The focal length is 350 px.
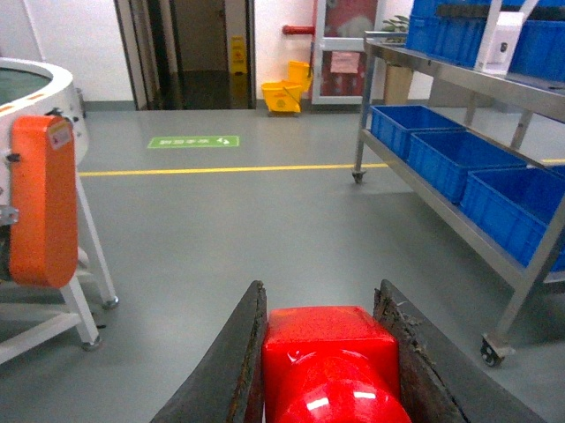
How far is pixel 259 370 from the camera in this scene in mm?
104

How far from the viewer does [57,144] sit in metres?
0.909

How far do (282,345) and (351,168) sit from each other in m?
2.687

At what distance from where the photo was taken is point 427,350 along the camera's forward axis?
6.9cm

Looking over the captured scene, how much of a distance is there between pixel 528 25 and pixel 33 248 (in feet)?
5.556

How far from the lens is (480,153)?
1.700 metres

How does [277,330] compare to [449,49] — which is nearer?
[277,330]

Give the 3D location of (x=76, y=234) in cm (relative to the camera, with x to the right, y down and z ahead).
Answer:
(-60.2, 4.0, 101.8)

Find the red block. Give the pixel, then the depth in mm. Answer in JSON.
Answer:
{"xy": [331, 361], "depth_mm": 76}

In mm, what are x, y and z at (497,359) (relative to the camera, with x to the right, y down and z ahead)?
(714, 469, 1201)

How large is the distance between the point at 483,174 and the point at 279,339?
151.9cm

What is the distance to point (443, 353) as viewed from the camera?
6.8cm

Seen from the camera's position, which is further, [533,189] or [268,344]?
[533,189]

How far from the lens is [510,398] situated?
6.2 cm

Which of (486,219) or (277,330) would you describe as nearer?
(277,330)

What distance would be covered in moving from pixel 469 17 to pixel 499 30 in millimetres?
229

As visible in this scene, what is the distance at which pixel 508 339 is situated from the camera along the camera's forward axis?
118.7 cm

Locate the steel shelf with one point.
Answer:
[459,84]

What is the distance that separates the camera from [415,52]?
1777 millimetres
